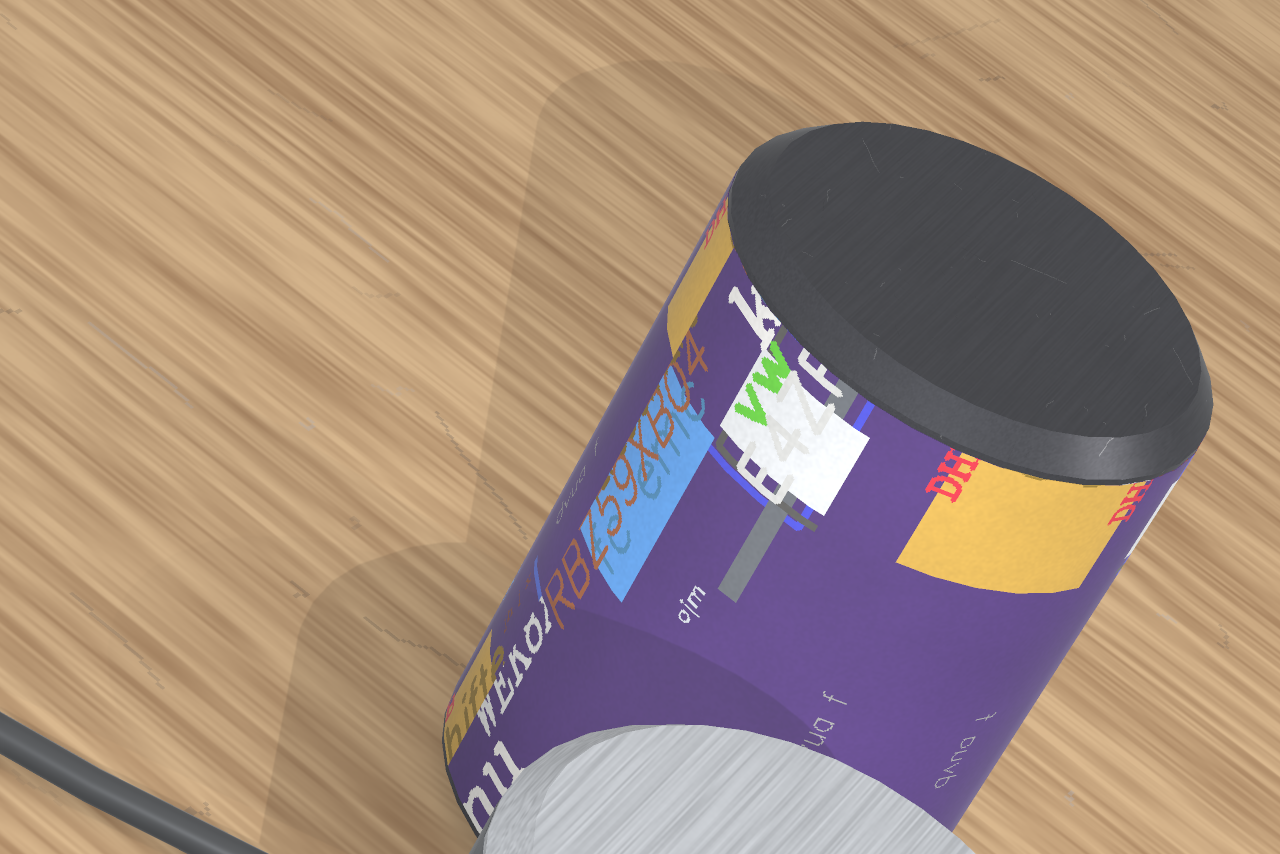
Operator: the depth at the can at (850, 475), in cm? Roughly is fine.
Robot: 62
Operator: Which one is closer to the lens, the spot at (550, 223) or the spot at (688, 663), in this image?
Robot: spot at (688, 663)
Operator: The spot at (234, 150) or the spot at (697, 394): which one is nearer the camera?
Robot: spot at (697, 394)
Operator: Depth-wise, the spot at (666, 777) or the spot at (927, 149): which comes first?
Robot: spot at (666, 777)
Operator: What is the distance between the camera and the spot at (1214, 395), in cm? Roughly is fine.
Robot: 87
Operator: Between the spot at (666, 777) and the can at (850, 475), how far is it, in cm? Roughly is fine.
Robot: 10
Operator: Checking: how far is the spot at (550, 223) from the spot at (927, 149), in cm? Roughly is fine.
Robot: 17
